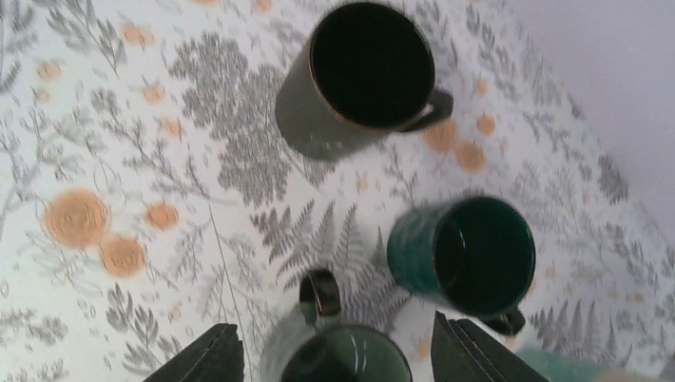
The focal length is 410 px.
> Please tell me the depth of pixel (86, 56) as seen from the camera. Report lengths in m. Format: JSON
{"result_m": 0.297}
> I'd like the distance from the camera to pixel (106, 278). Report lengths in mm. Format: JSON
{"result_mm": 287}
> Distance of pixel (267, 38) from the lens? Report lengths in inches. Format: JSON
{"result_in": 13.4}
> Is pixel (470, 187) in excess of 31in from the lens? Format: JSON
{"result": false}
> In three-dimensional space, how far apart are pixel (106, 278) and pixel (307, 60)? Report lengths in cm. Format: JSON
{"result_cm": 20.7}
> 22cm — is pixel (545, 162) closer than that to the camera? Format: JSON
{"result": false}
